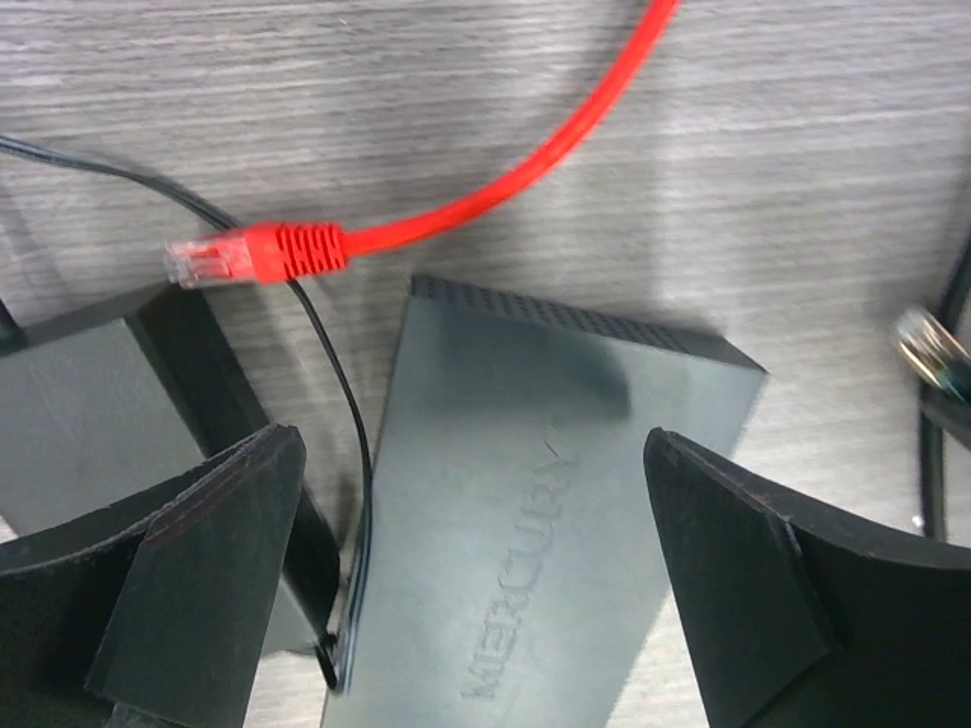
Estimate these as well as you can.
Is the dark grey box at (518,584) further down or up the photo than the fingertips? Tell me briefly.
In the photo, the dark grey box at (518,584) appears further down.
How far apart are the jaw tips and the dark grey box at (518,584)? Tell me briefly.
Close to 6.0 cm.
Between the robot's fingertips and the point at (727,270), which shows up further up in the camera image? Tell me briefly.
In the camera image, the point at (727,270) appears further up.
